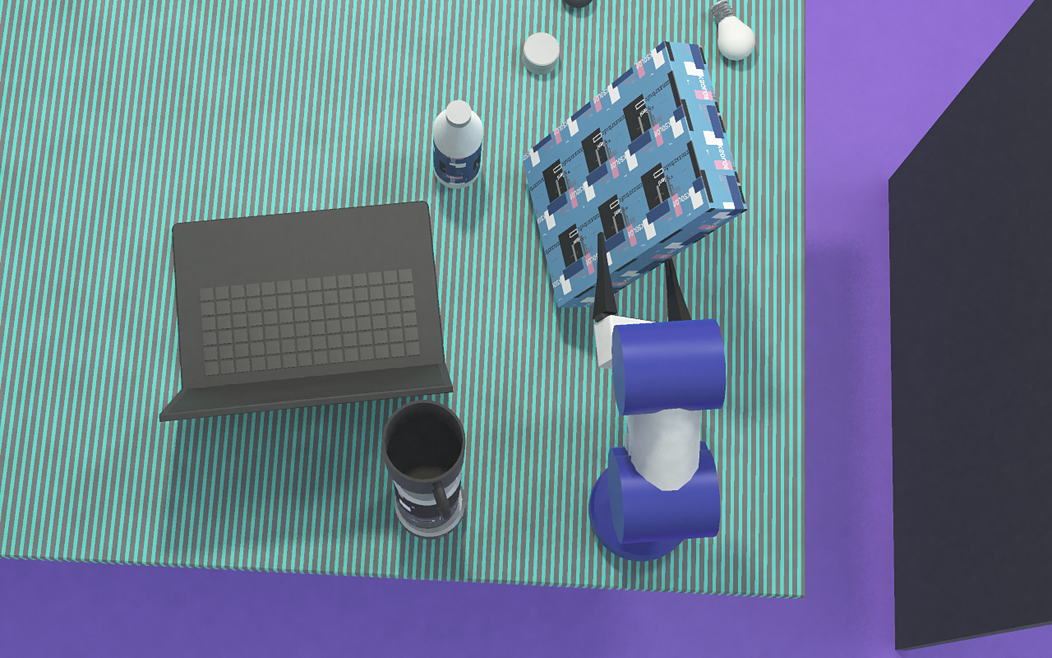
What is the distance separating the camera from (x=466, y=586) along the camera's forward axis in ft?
8.517

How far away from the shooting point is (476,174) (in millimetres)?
1992

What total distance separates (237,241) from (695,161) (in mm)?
609

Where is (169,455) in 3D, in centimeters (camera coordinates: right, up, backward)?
(-43.3, -15.3, -189.8)

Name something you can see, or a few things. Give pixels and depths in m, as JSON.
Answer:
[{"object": "bottle", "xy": [457, 145], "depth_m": 1.872}, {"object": "bulb", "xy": [732, 33], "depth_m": 2.029}]

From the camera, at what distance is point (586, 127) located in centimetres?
185.5

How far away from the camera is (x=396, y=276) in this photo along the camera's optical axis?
1.957 meters

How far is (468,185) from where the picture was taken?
200.5cm

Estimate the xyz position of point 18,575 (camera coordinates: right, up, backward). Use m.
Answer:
(-0.832, -0.403, -2.561)

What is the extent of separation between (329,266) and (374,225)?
0.077 meters

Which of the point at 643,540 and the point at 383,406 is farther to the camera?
the point at 383,406

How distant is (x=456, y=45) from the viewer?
80.87 inches

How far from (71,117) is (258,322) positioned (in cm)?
37.0

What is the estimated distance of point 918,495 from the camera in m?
2.529

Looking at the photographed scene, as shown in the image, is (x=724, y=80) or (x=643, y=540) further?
(x=724, y=80)

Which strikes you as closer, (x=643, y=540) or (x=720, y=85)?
(x=643, y=540)

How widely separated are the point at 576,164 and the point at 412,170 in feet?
0.806

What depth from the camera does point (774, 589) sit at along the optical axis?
189.8 cm
